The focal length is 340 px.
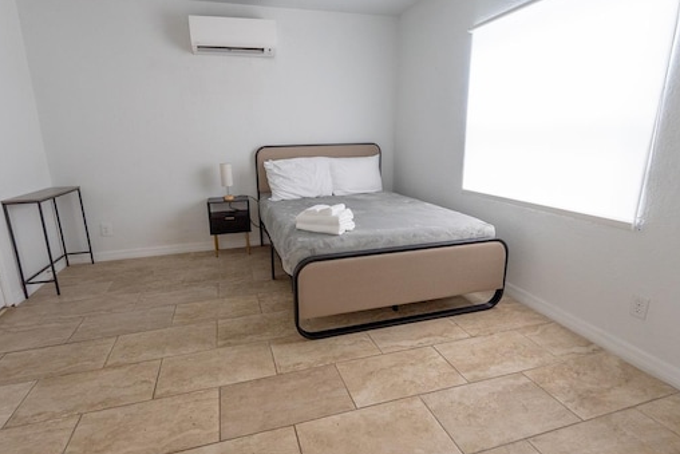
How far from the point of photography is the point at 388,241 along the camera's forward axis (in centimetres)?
210

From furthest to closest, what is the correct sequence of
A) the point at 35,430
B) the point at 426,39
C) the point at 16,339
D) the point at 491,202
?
the point at 426,39 > the point at 491,202 > the point at 16,339 > the point at 35,430

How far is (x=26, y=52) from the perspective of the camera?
272 cm

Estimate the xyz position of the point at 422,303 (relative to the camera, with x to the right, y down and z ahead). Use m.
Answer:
(0.58, 0.55, 2.49)

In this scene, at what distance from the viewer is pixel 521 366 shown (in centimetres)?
183

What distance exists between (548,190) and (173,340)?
2525mm

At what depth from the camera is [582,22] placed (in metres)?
1.95

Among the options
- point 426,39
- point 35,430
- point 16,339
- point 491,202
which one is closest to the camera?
point 35,430

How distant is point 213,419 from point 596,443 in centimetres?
154

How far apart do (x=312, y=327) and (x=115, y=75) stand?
9.56 feet

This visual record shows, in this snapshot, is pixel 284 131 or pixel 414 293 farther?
pixel 284 131

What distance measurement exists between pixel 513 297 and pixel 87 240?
12.6 ft

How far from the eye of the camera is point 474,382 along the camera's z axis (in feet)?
5.61

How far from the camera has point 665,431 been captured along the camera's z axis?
146 centimetres

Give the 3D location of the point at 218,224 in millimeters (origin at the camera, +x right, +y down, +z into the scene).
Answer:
(-1191, -26, 3200)

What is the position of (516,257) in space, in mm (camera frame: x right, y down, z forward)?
(1260, 223, 2537)

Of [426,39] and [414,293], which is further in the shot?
[426,39]

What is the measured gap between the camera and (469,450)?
1.33 meters

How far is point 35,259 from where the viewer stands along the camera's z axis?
266 cm

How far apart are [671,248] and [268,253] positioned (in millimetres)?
2940

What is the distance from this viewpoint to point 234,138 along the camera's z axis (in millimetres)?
3432

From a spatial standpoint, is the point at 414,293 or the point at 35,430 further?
the point at 414,293

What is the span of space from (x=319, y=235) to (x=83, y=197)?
2606 mm
